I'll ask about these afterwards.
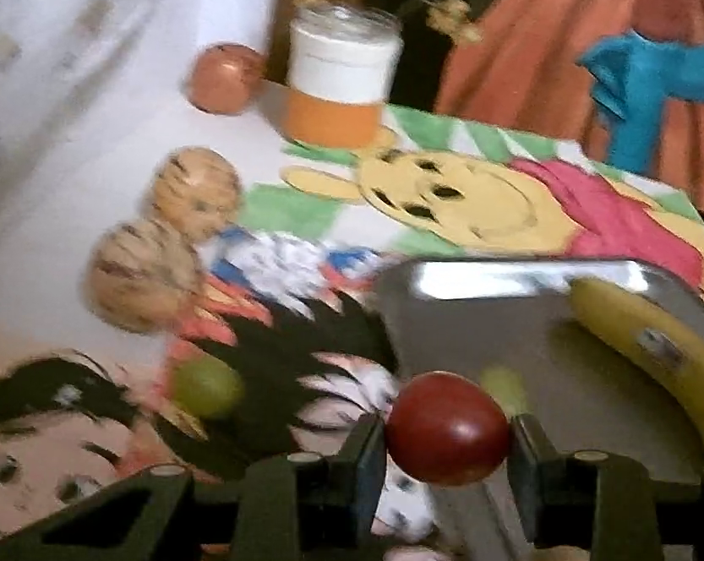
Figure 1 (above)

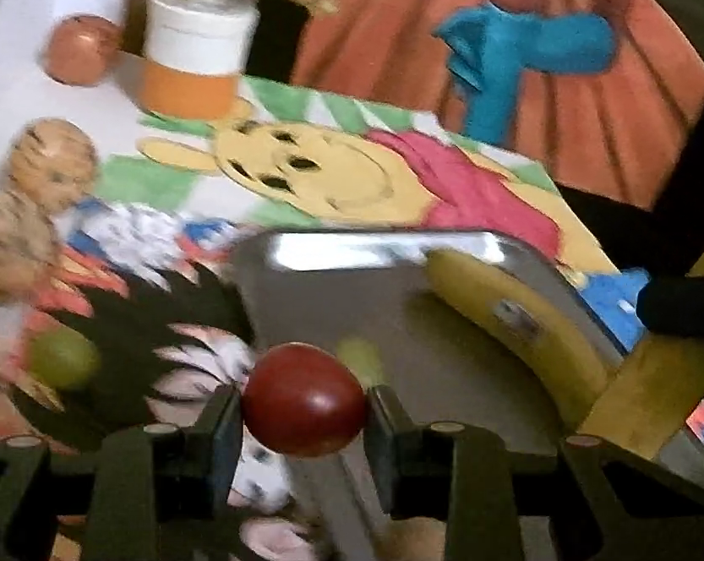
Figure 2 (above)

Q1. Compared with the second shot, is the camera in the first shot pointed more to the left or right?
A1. left

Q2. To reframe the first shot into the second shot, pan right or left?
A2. right

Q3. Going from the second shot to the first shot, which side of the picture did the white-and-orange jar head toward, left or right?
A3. right

